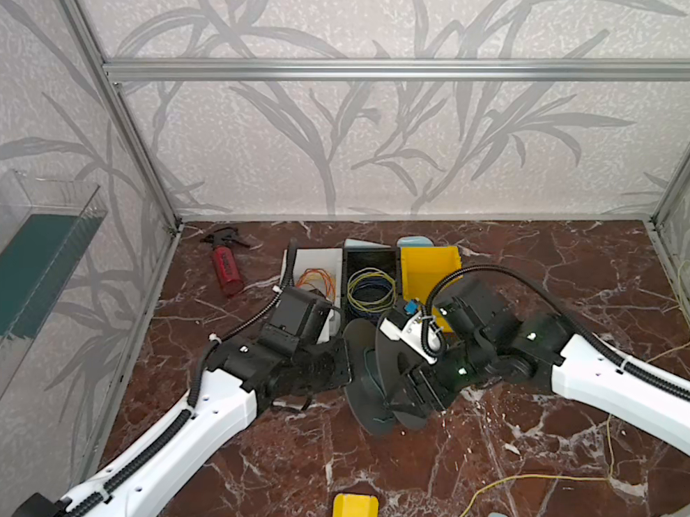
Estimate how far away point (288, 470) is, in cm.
86.4
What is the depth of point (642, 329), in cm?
104.4
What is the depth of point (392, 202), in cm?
124.9
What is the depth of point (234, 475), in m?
0.86
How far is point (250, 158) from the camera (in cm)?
114.8
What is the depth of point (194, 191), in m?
1.22
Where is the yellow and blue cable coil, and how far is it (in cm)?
(372, 292), 108.6 cm
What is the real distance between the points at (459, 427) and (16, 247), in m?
0.76
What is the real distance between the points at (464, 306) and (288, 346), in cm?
21.5
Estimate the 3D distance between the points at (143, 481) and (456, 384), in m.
0.37
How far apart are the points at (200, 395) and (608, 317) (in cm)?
84.1
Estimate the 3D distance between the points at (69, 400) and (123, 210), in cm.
39.6
